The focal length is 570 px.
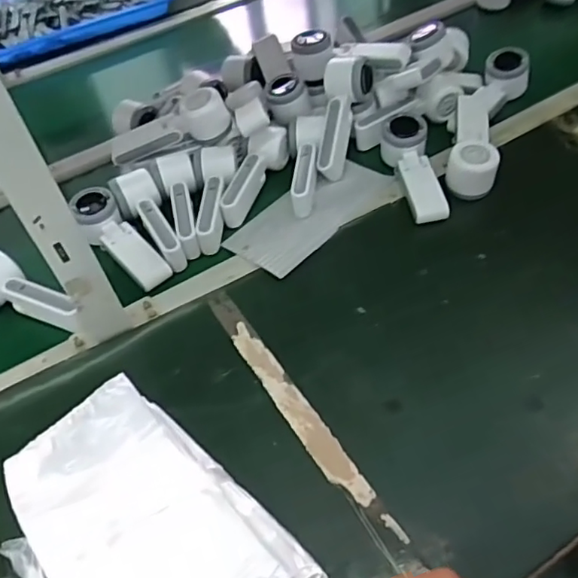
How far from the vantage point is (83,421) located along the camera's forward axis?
518 mm

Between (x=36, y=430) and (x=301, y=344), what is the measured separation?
271mm

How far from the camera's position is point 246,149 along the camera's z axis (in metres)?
0.775

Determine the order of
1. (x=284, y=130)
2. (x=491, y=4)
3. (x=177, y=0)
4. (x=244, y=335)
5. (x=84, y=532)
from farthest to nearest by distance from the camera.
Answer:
(x=177, y=0)
(x=491, y=4)
(x=284, y=130)
(x=244, y=335)
(x=84, y=532)

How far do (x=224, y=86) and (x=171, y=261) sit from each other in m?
0.343

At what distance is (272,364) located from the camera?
583mm

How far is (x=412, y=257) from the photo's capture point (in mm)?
668

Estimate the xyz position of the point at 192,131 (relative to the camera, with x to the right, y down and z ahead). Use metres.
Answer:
(-0.130, -0.211, 0.767)

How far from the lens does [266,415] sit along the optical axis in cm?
55.0

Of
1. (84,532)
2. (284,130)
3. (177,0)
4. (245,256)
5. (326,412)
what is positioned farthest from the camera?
(177,0)

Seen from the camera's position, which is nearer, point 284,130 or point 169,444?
point 169,444

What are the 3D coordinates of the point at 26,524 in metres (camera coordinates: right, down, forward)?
(-0.213, 0.192, 0.465)

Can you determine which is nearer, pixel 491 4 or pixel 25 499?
pixel 25 499

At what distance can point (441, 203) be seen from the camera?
682 millimetres

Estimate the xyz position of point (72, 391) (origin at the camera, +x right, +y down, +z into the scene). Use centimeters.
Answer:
(-21.6, 10.3, 57.1)

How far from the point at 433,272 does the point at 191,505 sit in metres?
0.368

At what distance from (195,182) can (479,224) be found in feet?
1.178

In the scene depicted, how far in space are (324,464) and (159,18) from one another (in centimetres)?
97.4

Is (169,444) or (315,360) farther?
(315,360)

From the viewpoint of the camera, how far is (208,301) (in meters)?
0.643

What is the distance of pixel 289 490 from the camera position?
0.500 m

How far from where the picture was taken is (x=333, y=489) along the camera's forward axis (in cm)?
49.7

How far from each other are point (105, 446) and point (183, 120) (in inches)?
17.50
